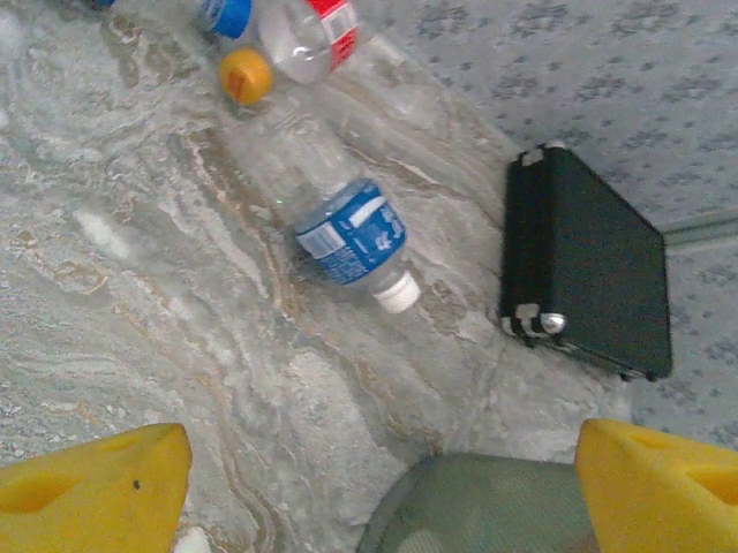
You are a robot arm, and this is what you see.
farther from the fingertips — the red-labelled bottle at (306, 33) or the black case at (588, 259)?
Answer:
black case
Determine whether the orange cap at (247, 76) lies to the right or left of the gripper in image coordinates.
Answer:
left
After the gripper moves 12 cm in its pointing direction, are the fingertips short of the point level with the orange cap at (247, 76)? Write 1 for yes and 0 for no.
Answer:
1
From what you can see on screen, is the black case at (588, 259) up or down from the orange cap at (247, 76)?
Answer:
down
